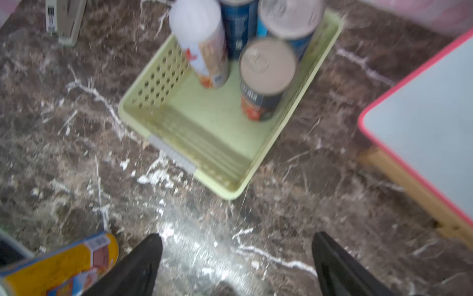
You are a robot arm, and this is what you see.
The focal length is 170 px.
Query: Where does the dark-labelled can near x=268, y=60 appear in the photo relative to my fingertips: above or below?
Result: The dark-labelled can near x=268, y=60 appears above the fingertips in the photo.
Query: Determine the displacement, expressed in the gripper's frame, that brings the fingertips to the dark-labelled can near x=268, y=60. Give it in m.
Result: It's 0.042 m right, 0.087 m up and 0.177 m forward in the gripper's frame.
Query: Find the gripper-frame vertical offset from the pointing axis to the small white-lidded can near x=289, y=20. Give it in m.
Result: Move 0.131 m up.
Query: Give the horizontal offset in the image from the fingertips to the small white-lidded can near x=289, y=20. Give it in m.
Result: From here, 0.071 m right.
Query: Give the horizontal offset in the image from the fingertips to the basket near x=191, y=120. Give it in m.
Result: From here, 0.085 m left.
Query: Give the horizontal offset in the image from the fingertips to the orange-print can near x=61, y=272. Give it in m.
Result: From here, 0.212 m left.
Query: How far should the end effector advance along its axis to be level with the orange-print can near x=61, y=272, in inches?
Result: Around 2.1 in to go.
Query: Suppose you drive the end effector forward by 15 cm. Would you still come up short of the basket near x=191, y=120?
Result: Yes.
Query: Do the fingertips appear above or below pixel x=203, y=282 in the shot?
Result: The fingertips appear above pixel x=203, y=282 in the shot.
